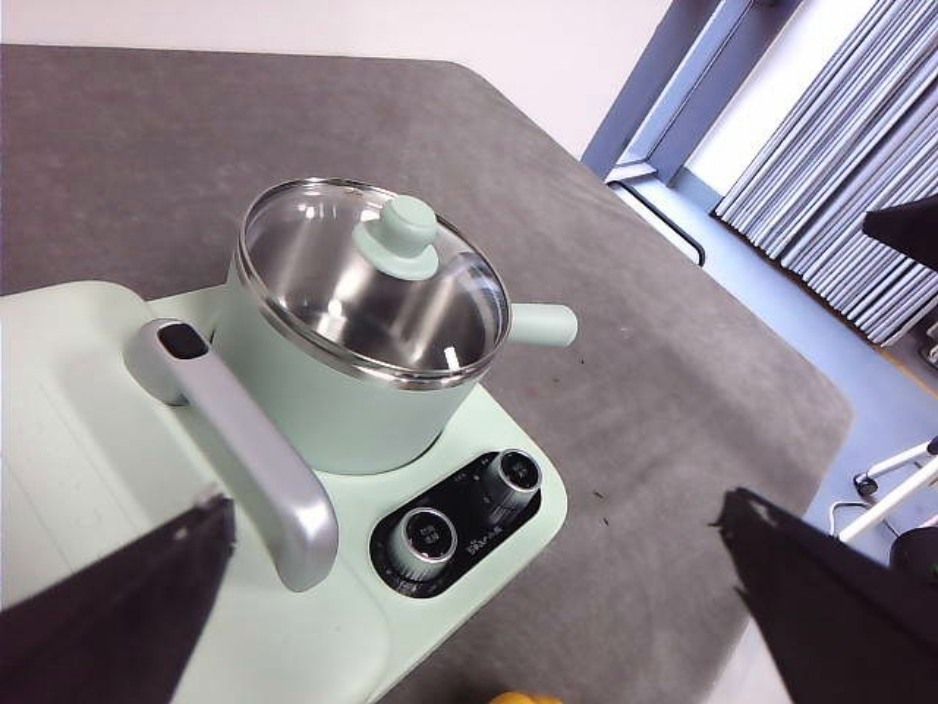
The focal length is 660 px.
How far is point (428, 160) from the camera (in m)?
0.80
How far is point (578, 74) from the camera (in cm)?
139.9
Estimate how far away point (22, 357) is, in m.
0.31
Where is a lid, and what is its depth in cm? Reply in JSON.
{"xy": [356, 270], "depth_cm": 34.9}
